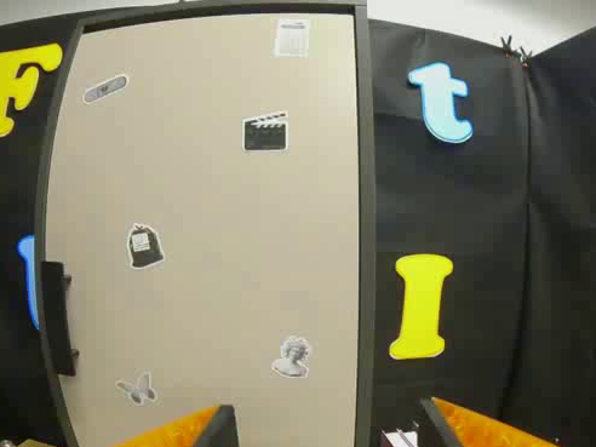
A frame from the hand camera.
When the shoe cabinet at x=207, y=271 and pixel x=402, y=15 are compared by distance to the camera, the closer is the shoe cabinet at x=207, y=271.
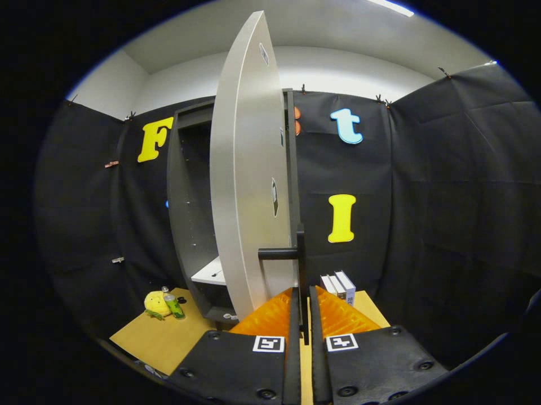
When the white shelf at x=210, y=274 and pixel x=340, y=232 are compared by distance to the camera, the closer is the white shelf at x=210, y=274.
